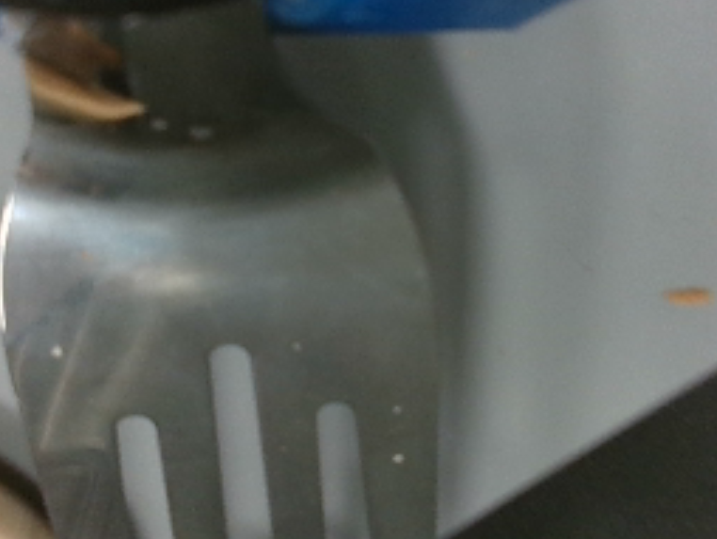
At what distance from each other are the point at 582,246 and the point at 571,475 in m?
0.04

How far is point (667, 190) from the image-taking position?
0.12 metres

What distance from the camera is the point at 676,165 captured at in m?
0.11

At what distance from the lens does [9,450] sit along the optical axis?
0.13 m

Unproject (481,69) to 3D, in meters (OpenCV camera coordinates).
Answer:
(0.015, -0.024, 0.103)

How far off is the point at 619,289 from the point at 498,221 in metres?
0.02

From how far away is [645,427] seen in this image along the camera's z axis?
0.459 feet

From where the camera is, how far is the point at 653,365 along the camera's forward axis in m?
0.13

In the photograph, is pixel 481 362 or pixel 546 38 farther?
pixel 481 362

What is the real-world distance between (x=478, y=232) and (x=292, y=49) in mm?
36

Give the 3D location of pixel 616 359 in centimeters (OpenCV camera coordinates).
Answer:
(3.9, 1.4, 13.1)

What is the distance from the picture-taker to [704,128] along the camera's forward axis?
0.362ft

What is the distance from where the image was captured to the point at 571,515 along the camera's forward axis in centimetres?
15.0

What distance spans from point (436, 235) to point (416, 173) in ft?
0.03

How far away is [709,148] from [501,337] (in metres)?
0.04

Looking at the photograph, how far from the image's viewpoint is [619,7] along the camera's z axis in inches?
3.93

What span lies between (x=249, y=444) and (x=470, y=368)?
0.113 ft

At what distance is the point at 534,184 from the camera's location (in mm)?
113

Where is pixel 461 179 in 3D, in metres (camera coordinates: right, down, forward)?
(0.013, -0.012, 0.111)

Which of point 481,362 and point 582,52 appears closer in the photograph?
point 582,52
